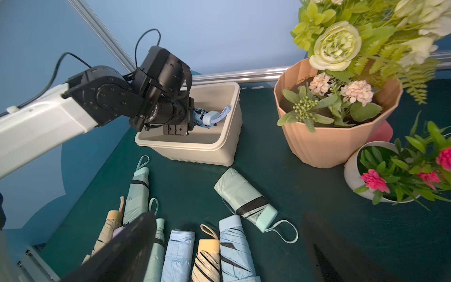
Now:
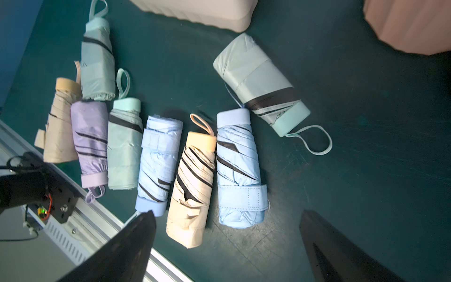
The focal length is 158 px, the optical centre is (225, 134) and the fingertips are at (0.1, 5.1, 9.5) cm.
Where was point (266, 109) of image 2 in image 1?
[248, 213]
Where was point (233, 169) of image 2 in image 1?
[233, 264]
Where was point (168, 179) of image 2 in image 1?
out of view
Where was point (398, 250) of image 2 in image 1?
out of view
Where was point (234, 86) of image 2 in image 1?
[228, 200]
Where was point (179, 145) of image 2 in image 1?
[192, 252]
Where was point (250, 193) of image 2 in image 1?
out of view
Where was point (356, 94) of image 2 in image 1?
[301, 195]
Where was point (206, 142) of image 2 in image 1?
[212, 245]
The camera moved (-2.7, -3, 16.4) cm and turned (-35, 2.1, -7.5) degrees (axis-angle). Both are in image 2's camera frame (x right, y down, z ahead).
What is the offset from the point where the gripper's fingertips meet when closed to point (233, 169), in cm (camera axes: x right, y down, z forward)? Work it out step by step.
Same point in image 1: (233, 264)
Lens distortion: small, but non-square pixels can throw off triangulation
Depth ≈ 23.8 cm
Right of the camera ≈ 1.2 cm
Down from the camera ≈ 4.9 cm
From the fingertips = (right, down, depth) - fingertips = (1.2, 4.9, 23.8) - (0.1, 5.1, 9.5) = (1.1, -0.2, 14.3) cm
Between the fingers? no
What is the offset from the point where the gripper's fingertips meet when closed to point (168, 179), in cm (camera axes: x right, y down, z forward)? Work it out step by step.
Same point in image 1: out of view, so can't triangulate
Depth ≈ 27.2 cm
Right of the camera ≈ -9.8 cm
Down from the camera ≈ 7.2 cm
From the fingertips = (right, down, depth) - fingertips = (-9.8, 7.2, 27.2) - (0.1, 5.1, 9.5) = (-9.9, 2.1, 17.7) cm
Between the fingers? no
